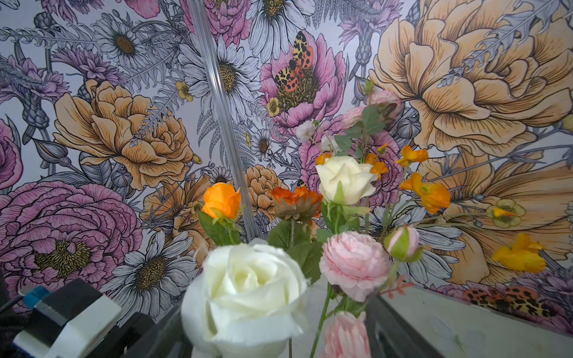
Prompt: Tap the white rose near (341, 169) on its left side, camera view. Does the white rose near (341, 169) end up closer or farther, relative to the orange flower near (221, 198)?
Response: Farther.

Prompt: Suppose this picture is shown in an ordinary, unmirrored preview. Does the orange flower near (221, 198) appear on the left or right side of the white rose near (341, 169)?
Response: Left.

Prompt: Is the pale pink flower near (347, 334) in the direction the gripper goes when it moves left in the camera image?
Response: No.

